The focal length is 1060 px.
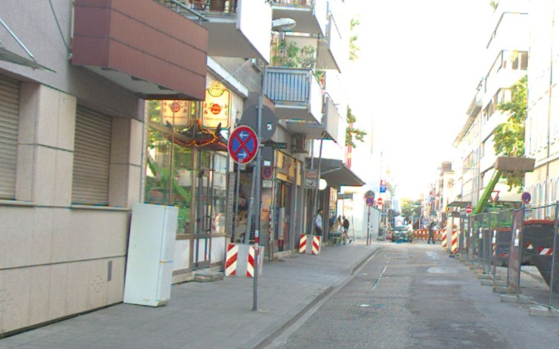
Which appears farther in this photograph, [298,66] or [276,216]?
[276,216]

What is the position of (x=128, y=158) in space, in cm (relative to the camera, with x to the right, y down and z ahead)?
(-228, -23, 1683)

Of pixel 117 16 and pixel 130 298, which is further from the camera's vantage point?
pixel 130 298

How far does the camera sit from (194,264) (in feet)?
85.9

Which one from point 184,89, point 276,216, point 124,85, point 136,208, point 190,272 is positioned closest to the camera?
point 124,85

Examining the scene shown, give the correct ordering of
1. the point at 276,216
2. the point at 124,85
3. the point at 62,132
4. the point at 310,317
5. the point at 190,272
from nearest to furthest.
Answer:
the point at 62,132 < the point at 124,85 < the point at 310,317 < the point at 190,272 < the point at 276,216

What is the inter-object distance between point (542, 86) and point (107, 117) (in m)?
45.8

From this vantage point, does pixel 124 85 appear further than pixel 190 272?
No

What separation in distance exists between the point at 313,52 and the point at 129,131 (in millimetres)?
19236

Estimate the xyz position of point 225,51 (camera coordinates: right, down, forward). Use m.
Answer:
(-0.99, -2.18, 20.24)

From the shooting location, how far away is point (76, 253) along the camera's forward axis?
14.2 meters

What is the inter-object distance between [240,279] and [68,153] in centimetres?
1264

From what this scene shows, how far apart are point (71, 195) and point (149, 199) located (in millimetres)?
5792

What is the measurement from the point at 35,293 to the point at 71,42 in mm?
3049

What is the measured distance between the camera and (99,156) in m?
16.3

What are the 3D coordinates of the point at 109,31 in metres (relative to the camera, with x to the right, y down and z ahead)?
(-2.08, -1.69, 13.74)

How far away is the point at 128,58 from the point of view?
14.1 meters

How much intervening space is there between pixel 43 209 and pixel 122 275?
149 inches

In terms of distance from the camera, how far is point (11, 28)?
11898mm

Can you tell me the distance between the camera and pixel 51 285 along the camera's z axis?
13.3 metres

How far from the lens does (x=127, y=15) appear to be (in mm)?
14064

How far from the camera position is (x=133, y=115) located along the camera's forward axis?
55.5 feet

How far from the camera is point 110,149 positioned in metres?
16.8
